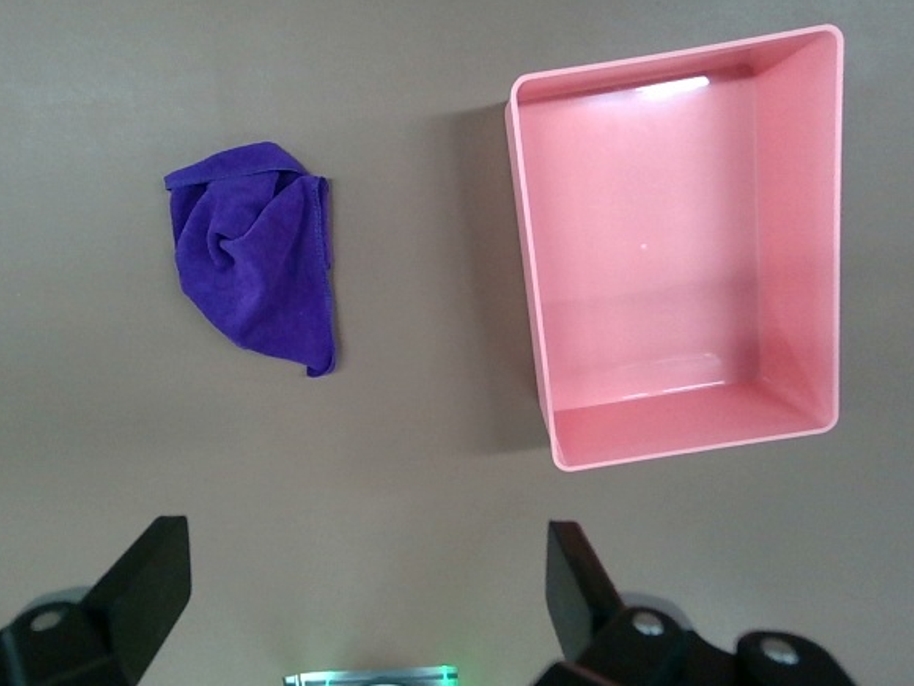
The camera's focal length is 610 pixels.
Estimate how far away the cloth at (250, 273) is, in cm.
55.0
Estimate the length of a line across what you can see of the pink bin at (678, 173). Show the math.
Actual span ≈ 24.8 cm
Opposite edges: (525, 270), (838, 230)
Apparent span = √((838 − 525)² + (270 − 230)²) = 316 px
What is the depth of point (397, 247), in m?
0.572
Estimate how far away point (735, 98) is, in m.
0.538
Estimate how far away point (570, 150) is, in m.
0.547
